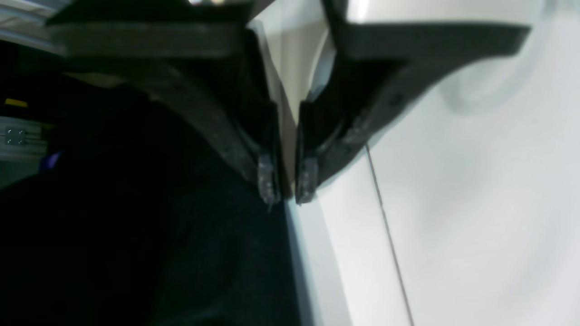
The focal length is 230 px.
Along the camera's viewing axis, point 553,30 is 70 mm out.
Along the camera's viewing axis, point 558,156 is 69 mm out.
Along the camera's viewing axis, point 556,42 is 70 mm out.
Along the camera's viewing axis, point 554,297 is 66 mm out.
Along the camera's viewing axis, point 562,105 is 69 mm out.
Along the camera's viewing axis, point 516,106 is 75 mm out.
